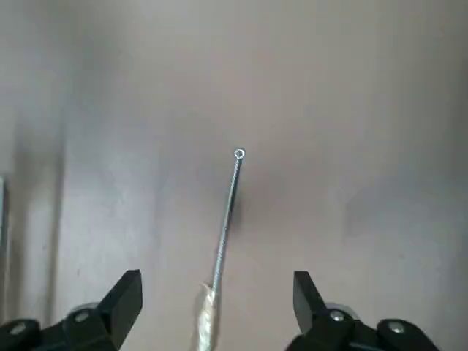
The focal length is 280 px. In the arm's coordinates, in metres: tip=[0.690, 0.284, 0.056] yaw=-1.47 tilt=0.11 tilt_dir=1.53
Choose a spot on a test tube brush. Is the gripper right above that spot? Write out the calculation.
Test tube brush: at (227, 212)
Going straight down, the gripper lands at: (230, 246)
Gap right in the image: about -0.003 m
Gap up in the image: about 0.024 m
Image right, in the arm's axes = (cos(yaw), sin(yaw)) = (cos(-1.47), sin(-1.47)) = (0.101, -0.995)
Image up, in the arm's axes = (-sin(yaw), cos(yaw)) = (0.995, 0.101)
Move = gap right * image right + gap up * image up = -0.003 * (0.101, -0.995) + 0.024 * (0.995, 0.101) = (0.024, 0.005) m
Goal = tip + move = (0.690, 0.284) + (0.024, 0.005) = (0.714, 0.289) m
Length of the move = sqrt(0.024^2 + 0.005^2) = 0.025 m
Lined up (within 0.02 m)? 0.025 >= 0.02, so no
